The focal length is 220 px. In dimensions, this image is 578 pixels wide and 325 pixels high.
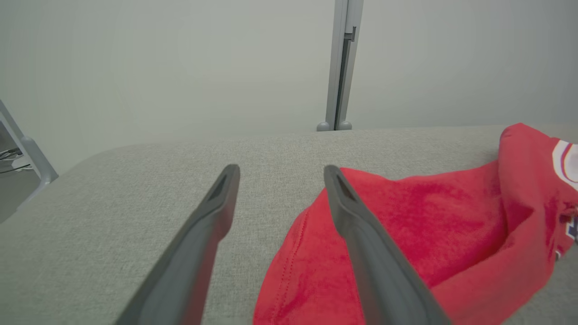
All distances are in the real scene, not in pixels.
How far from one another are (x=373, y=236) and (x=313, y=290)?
0.371 ft

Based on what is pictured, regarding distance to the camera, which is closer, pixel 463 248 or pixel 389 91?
pixel 463 248

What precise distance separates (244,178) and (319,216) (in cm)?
11.5

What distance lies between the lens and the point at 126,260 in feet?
0.613

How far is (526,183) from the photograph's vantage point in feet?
0.565

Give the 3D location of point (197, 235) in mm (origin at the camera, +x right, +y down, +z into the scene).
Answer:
(-26, 24, 63)

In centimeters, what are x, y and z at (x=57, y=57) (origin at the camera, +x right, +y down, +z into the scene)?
(-64.2, -26.5, 58.2)

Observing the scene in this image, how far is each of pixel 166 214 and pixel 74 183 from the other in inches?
7.39

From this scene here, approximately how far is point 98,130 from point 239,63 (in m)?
0.534

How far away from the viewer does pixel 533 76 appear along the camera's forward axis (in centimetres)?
62.6

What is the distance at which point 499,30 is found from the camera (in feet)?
1.844

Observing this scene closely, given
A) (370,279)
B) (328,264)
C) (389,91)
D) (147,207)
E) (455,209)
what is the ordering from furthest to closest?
1. (389,91)
2. (147,207)
3. (455,209)
4. (328,264)
5. (370,279)

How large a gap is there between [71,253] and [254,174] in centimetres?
19.2

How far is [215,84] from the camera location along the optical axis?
0.633 m

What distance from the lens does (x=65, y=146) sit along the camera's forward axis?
74.6 cm

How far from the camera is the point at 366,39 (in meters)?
0.578

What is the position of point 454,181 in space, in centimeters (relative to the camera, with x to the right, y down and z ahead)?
(16.6, 2.8, 21.7)

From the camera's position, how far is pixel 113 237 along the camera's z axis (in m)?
0.208

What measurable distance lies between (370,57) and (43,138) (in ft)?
3.613

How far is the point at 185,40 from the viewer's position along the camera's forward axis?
571 millimetres

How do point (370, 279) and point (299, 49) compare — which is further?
point (299, 49)

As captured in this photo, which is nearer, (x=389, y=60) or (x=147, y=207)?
(x=147, y=207)

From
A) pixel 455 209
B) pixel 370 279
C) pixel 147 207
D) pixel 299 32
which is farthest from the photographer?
pixel 299 32
